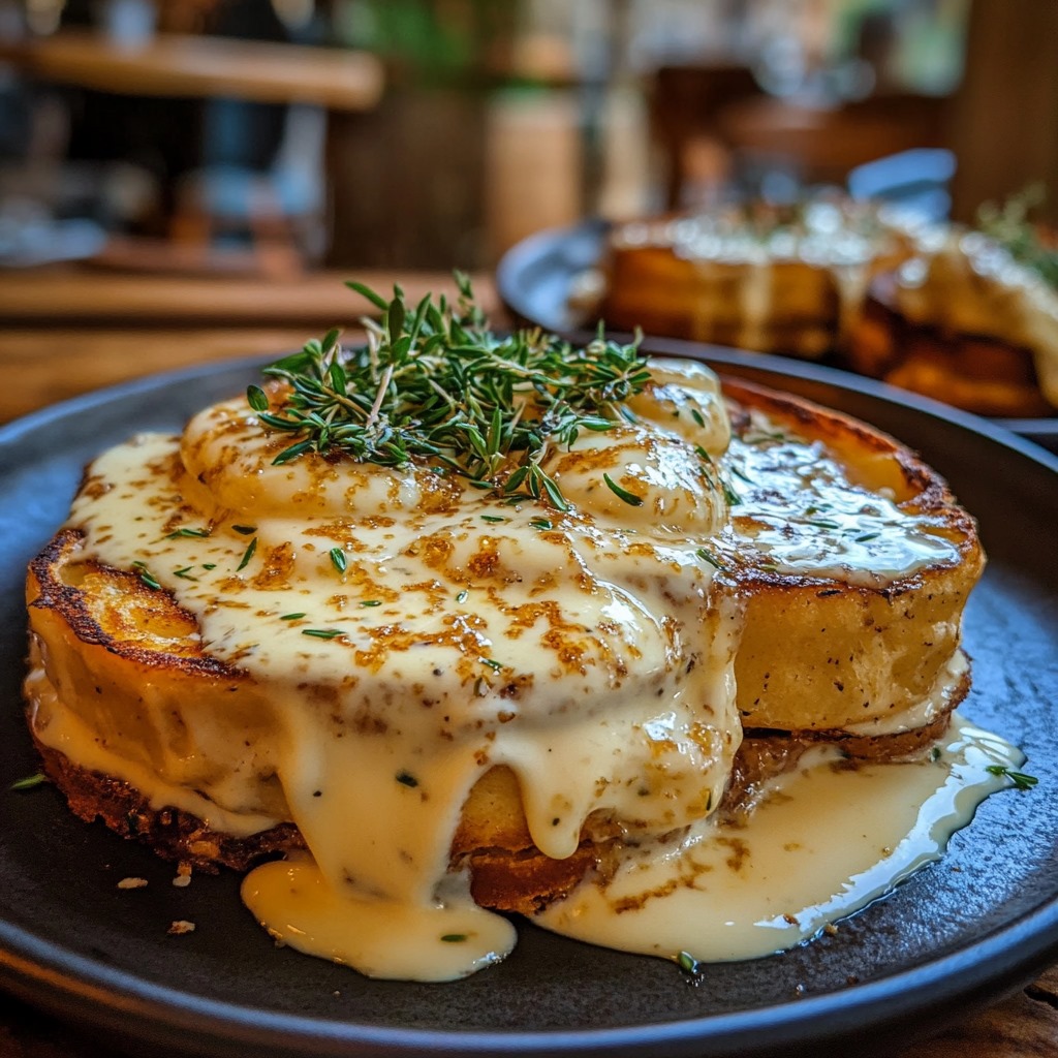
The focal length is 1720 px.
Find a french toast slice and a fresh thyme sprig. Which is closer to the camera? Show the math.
French toast slice: at (782, 668), depth: about 28.8 cm
Fresh thyme sprig: at (449, 394), depth: about 31.9 cm
Compare the depths: 28.8 < 31.9
Closer: french toast slice
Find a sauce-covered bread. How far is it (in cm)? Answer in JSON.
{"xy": [500, 640], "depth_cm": 25.9}
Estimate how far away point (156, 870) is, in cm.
26.3
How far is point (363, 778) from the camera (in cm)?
25.5
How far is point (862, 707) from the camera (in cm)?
29.1
